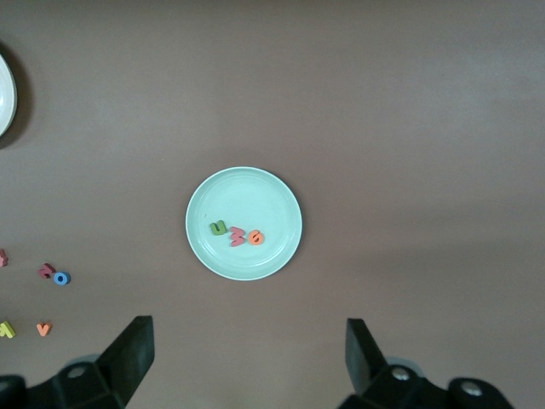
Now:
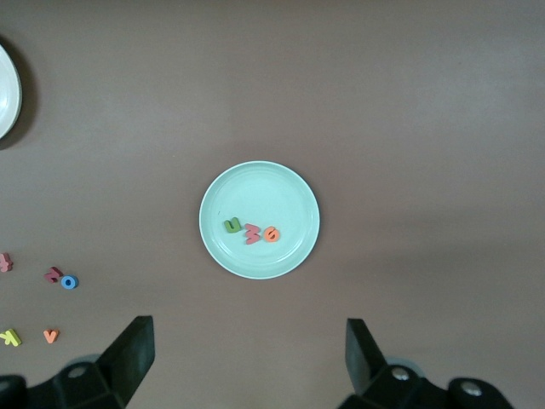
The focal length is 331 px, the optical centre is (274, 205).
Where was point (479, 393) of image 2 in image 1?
on the gripper
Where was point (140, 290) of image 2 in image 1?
[129, 287]
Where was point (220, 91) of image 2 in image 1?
[208, 98]
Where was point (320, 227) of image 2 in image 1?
[303, 231]
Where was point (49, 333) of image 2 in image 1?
[42, 326]
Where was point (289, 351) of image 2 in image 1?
[271, 350]
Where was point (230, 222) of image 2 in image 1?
[216, 225]
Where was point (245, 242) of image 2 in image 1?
[230, 244]
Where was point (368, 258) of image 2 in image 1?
[349, 263]
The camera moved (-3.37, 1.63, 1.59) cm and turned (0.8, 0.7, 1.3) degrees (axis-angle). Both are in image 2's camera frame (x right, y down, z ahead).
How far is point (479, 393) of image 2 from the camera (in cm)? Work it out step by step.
In image 1: it moves with the camera, so can't triangulate
Depth by eye ≈ 9.2 cm
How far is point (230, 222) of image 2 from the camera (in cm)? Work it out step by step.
In image 1: (216, 225)
Lens distortion: small
Corrected for the turn = (216, 225) rotated by (-0.8, -0.7, -1.3) degrees = (212, 231)
Shift in x = 212 - 230 = -18 px
Pixels from centre = 212 - 274 = -62 px
Depth = (focal length × move right - pixels from centre × move ahead) / shift = (331 × (-3.37) - (-62) × 1.59) / (-18) = (-1115.47 - (-98.58)) / (-18) = -1016.89 / (-18) = 56.5 cm
